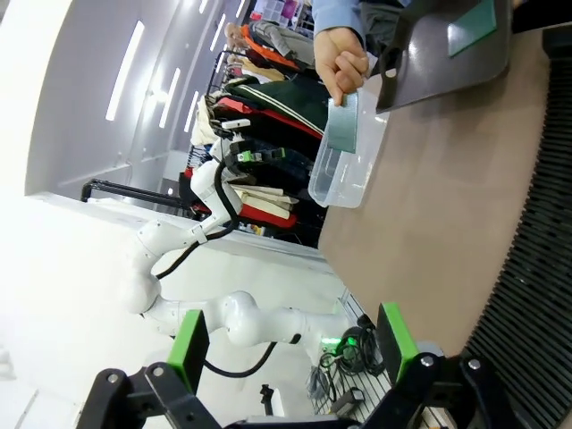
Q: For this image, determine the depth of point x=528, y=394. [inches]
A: 9.3 inches
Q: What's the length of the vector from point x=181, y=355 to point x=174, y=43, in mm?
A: 5088 millimeters
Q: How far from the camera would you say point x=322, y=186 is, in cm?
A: 96.0 centimeters
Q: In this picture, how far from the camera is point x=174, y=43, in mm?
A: 4093 millimeters
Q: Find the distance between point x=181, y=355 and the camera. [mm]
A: 106 millimeters
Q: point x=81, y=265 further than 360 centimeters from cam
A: no
